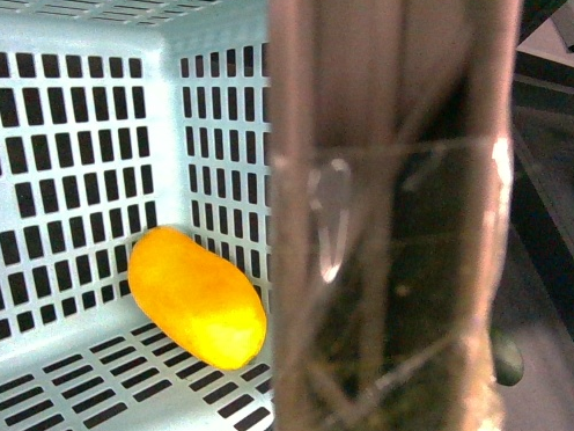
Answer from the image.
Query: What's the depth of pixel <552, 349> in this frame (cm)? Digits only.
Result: 74.1
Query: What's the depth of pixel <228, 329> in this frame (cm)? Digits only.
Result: 27.5
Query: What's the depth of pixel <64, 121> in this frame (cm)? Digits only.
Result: 28.5
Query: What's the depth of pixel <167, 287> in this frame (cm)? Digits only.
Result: 28.9
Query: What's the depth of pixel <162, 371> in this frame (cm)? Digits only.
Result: 28.2
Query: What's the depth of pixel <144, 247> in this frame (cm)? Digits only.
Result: 31.5
